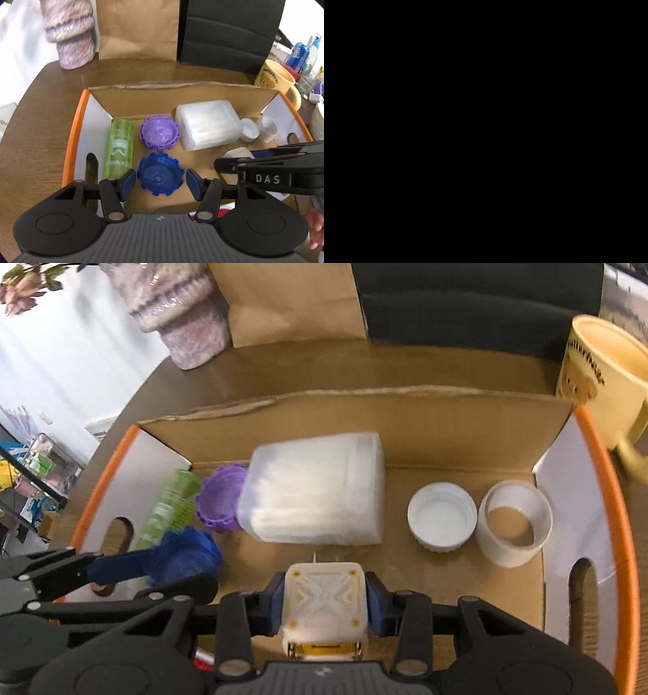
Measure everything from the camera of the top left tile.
Find the true width of the blue toothed cap at (161, 176). Tell me briefly.
Side to side, the width of the blue toothed cap at (161, 176) is about 2.0 in.
How much distance separates the camera from the purple vase at (75, 34)? Tell me briefly.
Seen from the camera, the purple vase at (75, 34) lies at a depth of 9.6 in.
